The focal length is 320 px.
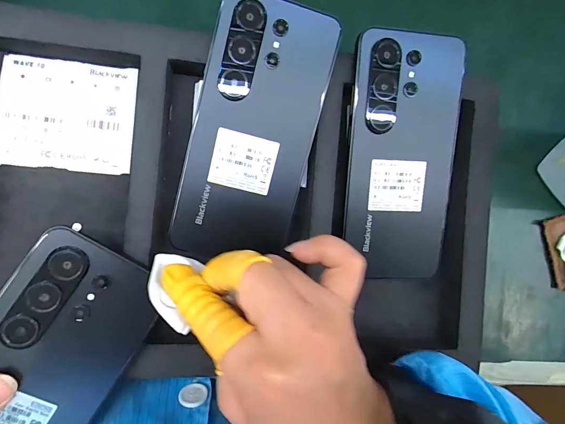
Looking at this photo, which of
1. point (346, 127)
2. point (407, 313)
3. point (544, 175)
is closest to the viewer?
point (346, 127)

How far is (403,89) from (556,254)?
0.21 metres

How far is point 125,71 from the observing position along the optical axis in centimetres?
21.5

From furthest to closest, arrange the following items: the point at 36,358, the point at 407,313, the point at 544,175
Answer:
the point at 544,175, the point at 407,313, the point at 36,358

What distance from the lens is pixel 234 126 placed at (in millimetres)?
206

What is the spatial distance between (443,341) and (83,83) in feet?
1.03

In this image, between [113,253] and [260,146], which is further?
[260,146]

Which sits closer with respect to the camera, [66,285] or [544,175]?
[66,285]

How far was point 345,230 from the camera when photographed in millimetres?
230

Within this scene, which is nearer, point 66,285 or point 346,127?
point 66,285

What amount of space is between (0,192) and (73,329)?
10.5 centimetres

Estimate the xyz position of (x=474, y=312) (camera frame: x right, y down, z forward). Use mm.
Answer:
(141, 74, 243)

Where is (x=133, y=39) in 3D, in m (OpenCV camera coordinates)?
(-0.095, -0.109, 0.200)

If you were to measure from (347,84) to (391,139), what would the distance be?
48mm

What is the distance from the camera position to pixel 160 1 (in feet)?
0.78

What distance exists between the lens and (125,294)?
184 millimetres

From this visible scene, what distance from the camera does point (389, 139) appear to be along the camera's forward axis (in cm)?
22.4

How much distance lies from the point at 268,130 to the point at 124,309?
0.461 feet

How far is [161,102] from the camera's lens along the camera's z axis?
0.20 meters

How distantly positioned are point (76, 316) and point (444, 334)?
25.0cm

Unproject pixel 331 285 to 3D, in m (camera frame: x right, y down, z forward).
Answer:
(0.024, 0.037, 0.163)

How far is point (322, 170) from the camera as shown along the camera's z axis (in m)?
0.22

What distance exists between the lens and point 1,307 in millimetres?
161
